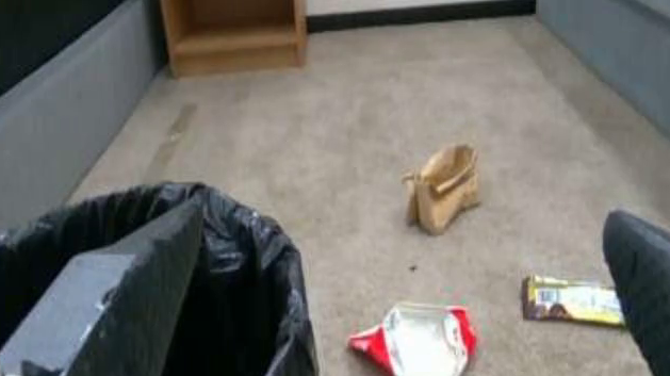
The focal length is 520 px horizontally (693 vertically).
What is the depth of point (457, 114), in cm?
123.6
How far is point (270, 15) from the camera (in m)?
1.766
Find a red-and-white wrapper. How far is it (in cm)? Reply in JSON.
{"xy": [422, 345], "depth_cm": 63.2}
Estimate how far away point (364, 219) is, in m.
0.922
